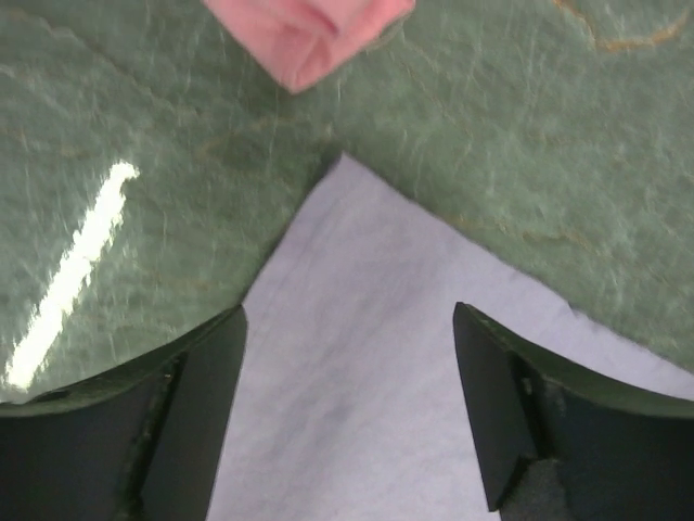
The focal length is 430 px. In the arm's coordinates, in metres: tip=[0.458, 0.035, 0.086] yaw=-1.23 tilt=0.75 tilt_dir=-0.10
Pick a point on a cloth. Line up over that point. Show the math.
Cloth: pixel (299, 40)
Going straight down, the gripper lands at: (297, 271)
Offset right in the image ≈ -0.001 m
Offset up in the image ≈ 0.101 m
Image right, in the arm's axes = (cos(yaw), sin(yaw)) = (cos(-1.23), sin(-1.23)) = (0.334, -0.942)
Image up, in the arm's axes = (-sin(yaw), cos(yaw)) = (0.942, 0.334)
Move = offset right × image right + offset up × image up = -0.001 × (0.334, -0.942) + 0.101 × (0.942, 0.334) = (0.095, 0.035) m
Goal = tip + move = (0.458, 0.035) + (0.095, 0.035) = (0.553, 0.070) m
Length of the move = √(0.095² + 0.035²) = 0.101 m
Lined up to begin with (within 0.02 m)? 0.101 ≥ 0.02, so no
